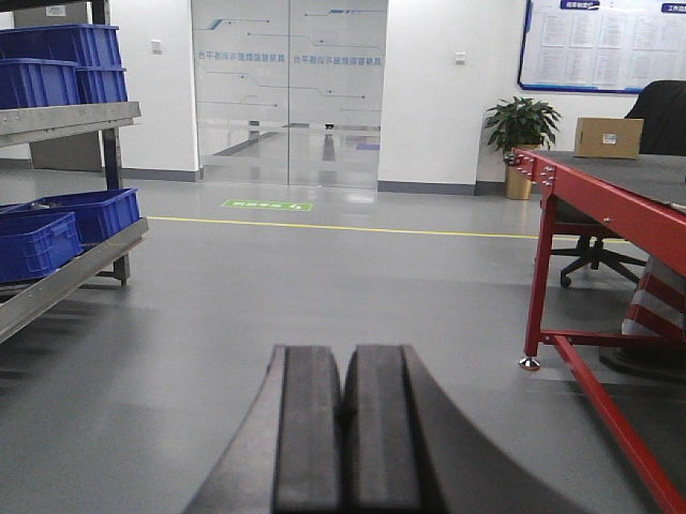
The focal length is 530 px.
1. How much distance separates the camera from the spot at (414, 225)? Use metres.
4.01
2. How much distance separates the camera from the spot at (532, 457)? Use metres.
1.54
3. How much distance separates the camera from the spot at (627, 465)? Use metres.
1.52
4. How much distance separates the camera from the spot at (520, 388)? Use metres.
1.89
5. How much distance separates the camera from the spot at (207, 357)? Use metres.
2.02
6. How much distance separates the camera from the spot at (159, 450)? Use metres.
1.51
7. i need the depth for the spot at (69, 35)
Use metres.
2.00
